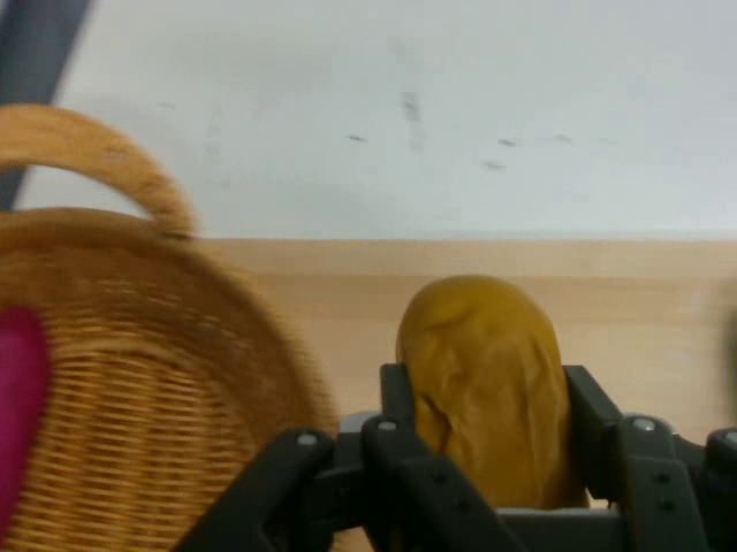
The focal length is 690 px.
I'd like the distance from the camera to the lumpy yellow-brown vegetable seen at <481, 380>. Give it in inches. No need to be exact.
6
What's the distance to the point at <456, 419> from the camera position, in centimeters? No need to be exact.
16
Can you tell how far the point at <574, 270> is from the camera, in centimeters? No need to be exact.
35
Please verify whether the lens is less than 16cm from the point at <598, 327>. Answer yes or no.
no
